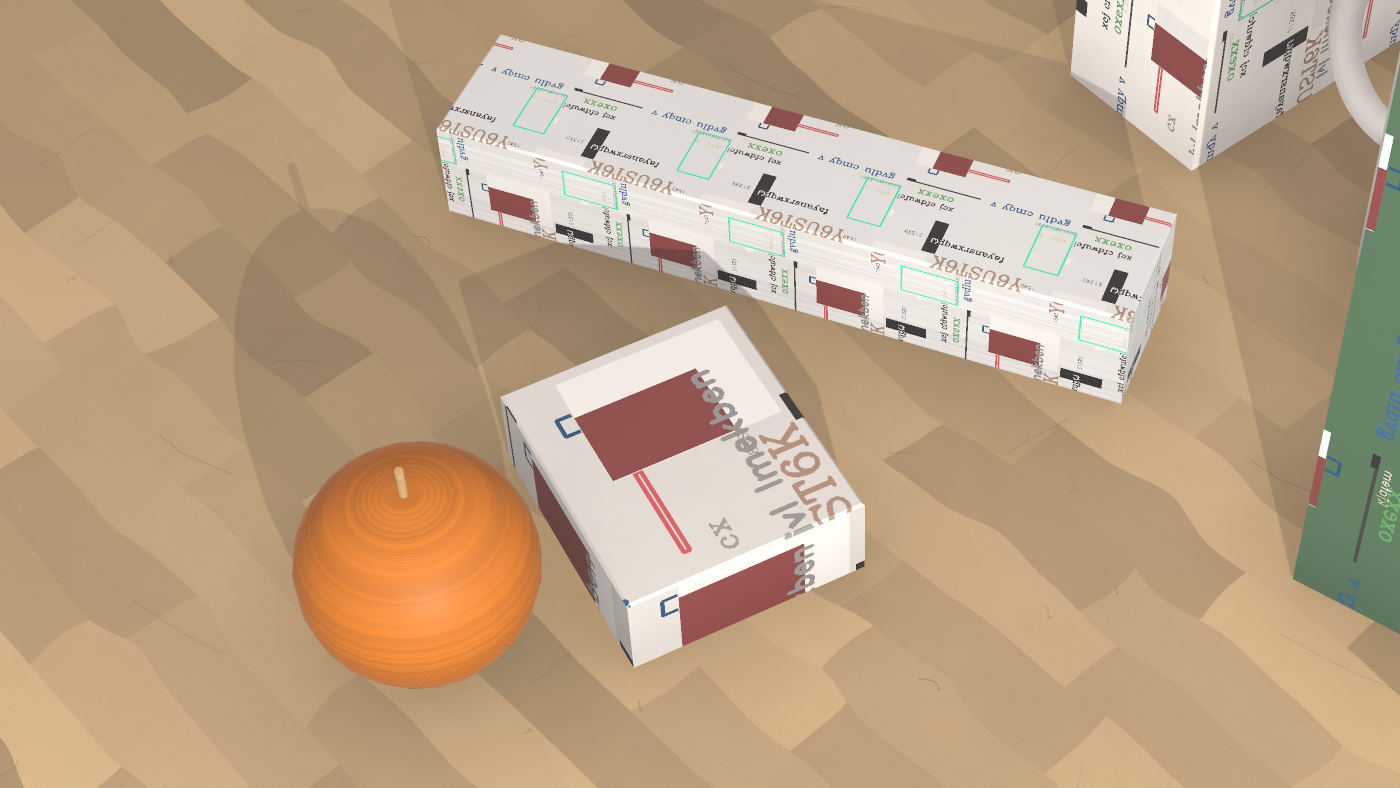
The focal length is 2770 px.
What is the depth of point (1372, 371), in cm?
69.2
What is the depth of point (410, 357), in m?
0.84
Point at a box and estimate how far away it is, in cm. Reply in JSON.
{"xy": [810, 215], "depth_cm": 81.5}
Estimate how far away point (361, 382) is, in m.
0.83
